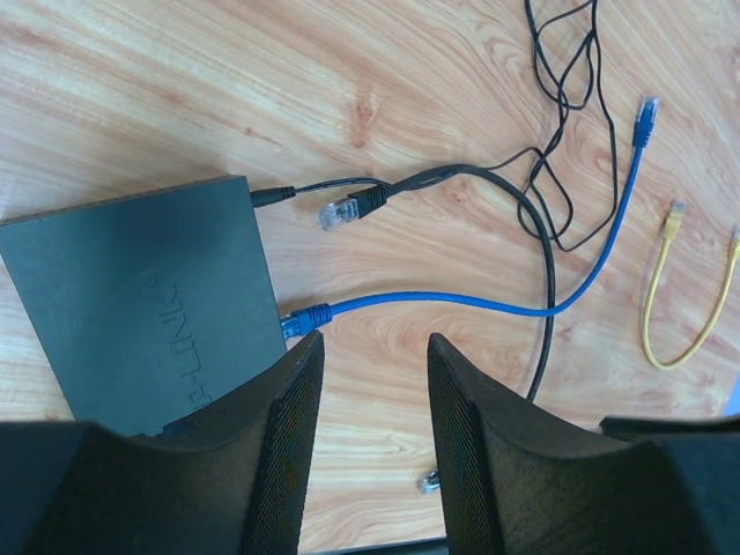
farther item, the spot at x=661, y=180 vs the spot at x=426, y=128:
the spot at x=661, y=180
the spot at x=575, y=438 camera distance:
69 millimetres
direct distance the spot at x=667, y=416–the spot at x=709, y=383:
118 millimetres
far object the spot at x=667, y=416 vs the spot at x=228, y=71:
the spot at x=667, y=416
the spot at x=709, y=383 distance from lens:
654 millimetres
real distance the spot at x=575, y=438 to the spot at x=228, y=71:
222 millimetres
